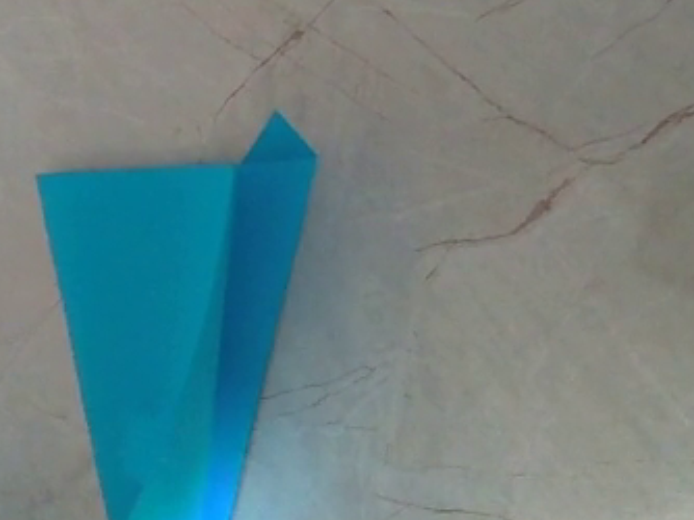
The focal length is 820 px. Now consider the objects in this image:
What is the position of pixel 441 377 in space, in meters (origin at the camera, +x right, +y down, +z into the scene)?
(0.017, 0.021, 0.147)

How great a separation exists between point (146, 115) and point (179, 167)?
14 mm

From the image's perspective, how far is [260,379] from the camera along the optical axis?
0.565 feet

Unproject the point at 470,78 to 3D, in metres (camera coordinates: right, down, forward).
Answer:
(0.019, -0.029, 0.131)

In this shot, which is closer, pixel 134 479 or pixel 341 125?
pixel 341 125

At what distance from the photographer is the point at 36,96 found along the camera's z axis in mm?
194

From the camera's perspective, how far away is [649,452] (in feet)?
0.422

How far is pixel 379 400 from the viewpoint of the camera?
0.156 metres

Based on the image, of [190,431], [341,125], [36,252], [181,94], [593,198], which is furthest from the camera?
[36,252]

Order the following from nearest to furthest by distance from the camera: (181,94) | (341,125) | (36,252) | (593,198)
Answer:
(593,198) < (341,125) < (181,94) < (36,252)

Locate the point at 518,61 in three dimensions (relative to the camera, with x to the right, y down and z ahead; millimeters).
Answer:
(26, -30, 126)

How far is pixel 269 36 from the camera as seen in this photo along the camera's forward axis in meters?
0.151

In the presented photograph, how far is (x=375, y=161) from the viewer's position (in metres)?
0.145

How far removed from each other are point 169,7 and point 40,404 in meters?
0.121

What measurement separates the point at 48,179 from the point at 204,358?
0.202ft

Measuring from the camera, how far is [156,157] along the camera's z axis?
175 millimetres

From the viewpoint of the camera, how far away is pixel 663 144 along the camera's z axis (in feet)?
0.385

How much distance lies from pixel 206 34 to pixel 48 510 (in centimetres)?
15.4

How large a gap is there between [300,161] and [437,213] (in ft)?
0.097

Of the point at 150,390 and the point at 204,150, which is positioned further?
the point at 150,390

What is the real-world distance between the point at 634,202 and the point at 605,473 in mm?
45

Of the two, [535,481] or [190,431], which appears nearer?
[535,481]

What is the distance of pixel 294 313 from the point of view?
164mm
